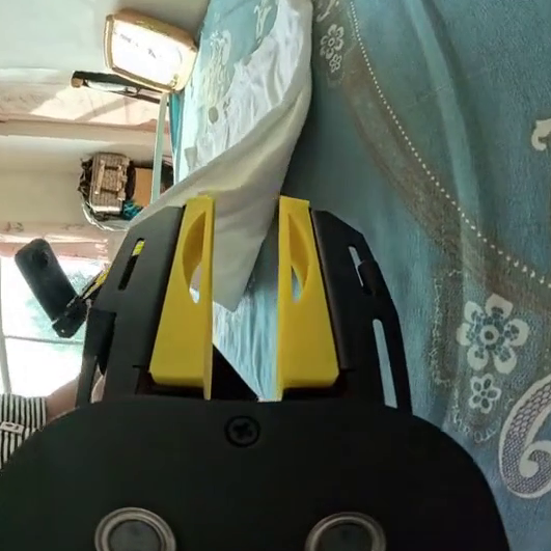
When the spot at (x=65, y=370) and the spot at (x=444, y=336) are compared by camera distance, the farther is the spot at (x=65, y=370).
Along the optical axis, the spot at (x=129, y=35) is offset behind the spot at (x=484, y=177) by 529 mm.
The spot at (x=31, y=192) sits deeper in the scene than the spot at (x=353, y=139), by 1984 mm.
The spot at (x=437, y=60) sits 120 mm from the camera.
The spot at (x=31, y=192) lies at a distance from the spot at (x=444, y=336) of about 3356 mm.
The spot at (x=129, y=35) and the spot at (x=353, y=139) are 965 mm apart.
